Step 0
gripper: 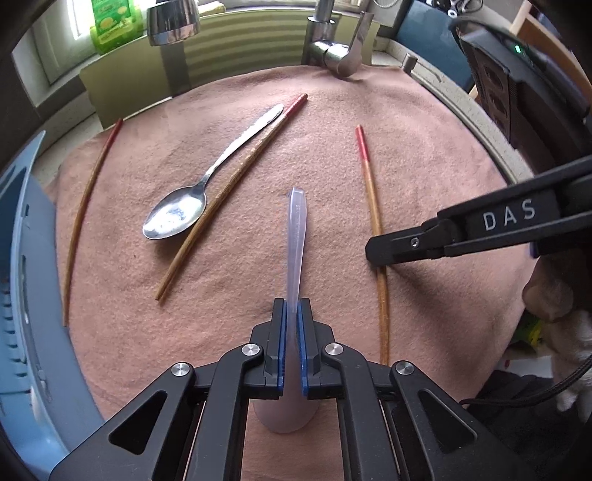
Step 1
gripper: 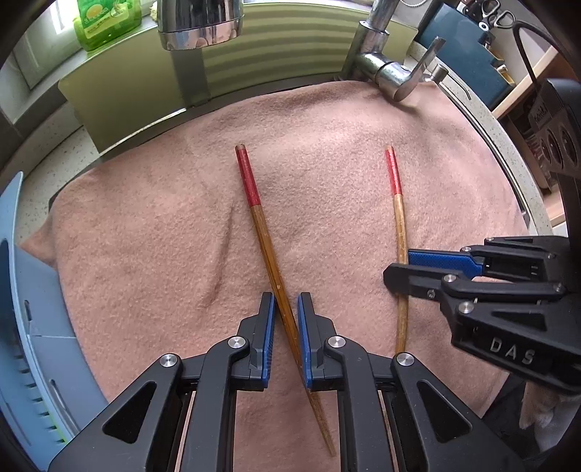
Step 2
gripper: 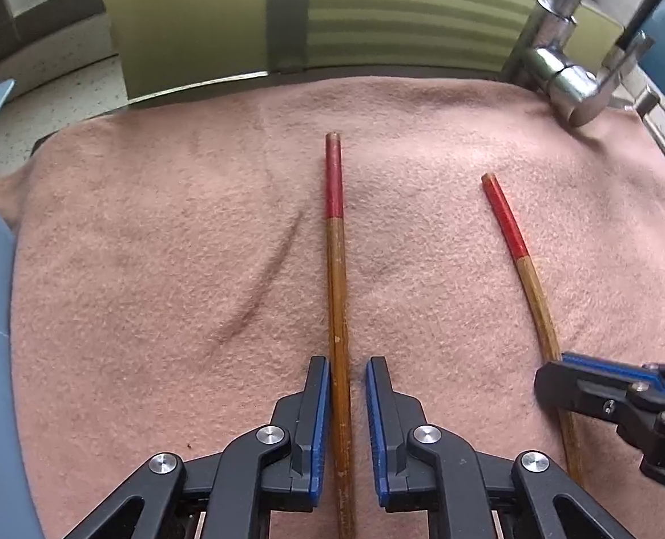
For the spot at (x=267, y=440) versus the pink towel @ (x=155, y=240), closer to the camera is the spot at (x=267, y=440).
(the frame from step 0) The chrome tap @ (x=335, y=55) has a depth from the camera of 0.204 m.
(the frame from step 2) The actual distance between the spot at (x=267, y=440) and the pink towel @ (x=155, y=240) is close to 0.102 m.
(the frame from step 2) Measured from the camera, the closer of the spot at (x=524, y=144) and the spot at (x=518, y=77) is the spot at (x=524, y=144).
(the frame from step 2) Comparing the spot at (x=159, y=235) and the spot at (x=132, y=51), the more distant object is the spot at (x=132, y=51).
